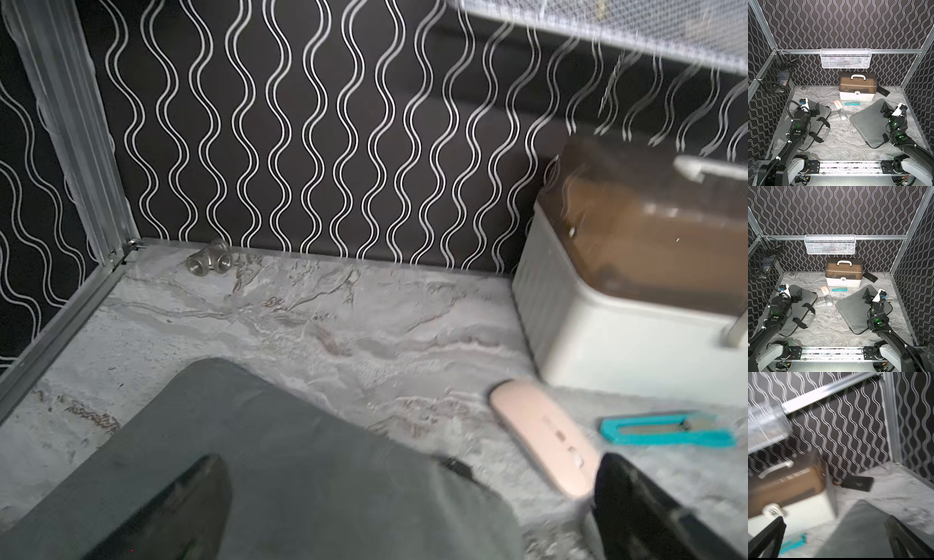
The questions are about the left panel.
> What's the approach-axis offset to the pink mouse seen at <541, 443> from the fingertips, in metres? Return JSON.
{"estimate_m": 0.188}
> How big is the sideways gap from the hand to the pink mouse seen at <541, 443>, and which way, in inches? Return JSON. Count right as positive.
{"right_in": 4.6}
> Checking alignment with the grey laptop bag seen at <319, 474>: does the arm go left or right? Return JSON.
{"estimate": "left"}
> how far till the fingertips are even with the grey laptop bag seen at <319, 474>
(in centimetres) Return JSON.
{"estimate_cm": 12.2}
